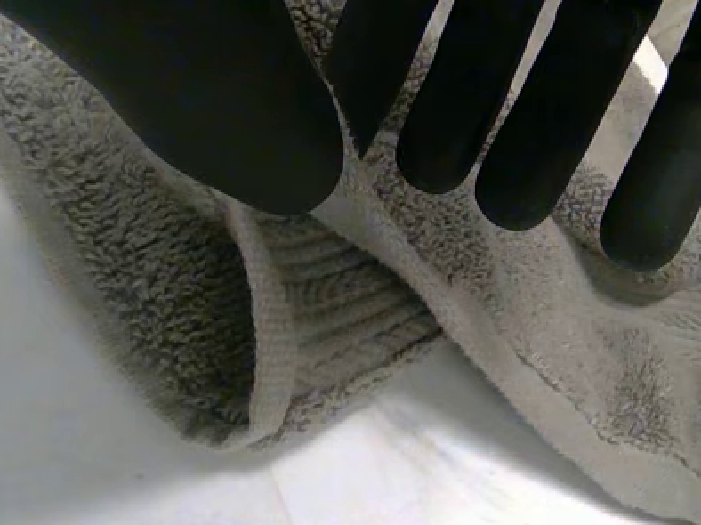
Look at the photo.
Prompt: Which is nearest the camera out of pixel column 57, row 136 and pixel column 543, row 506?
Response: Pixel column 57, row 136 is nearer.

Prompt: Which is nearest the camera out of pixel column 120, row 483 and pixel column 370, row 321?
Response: Pixel column 120, row 483 is nearer.

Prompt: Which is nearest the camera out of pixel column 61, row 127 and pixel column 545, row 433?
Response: Pixel column 61, row 127 is nearer.

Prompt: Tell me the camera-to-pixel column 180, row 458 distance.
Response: Maybe 130 millimeters.

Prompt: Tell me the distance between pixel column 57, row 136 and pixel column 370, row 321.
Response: 77 millimeters

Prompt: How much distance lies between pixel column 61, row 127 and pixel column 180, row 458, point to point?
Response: roughly 68 millimeters

